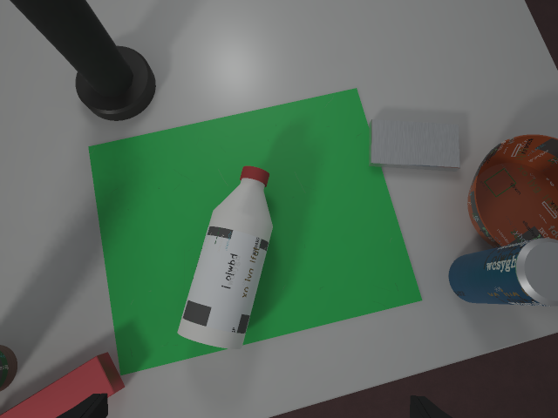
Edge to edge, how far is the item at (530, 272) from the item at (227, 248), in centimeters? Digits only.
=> 20
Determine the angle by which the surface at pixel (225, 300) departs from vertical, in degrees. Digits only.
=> 75
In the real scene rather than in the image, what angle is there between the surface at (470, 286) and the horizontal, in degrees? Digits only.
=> 90
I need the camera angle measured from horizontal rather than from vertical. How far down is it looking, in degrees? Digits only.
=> 78
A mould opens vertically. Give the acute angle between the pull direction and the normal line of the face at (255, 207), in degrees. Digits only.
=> 40
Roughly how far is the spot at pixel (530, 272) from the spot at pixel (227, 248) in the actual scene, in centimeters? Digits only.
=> 25
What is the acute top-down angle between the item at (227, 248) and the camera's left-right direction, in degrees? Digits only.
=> 76
